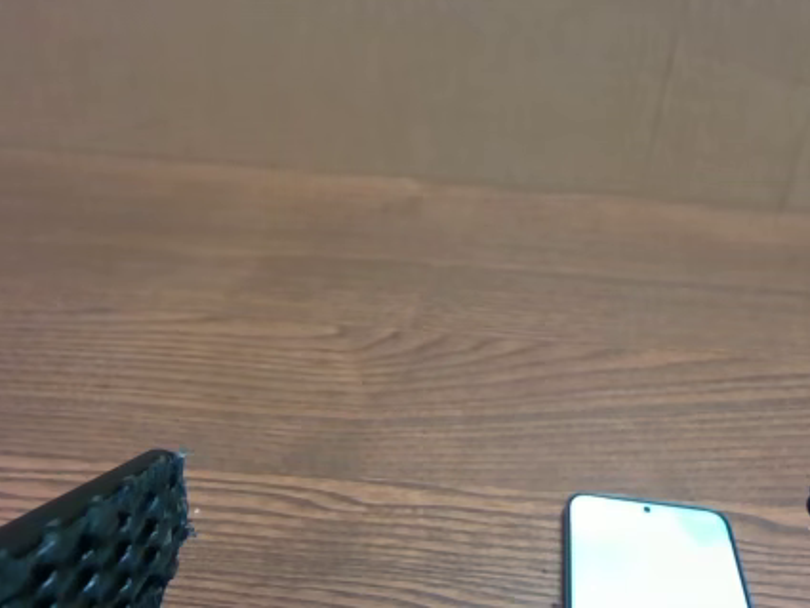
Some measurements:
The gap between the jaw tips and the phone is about 210 millimeters.
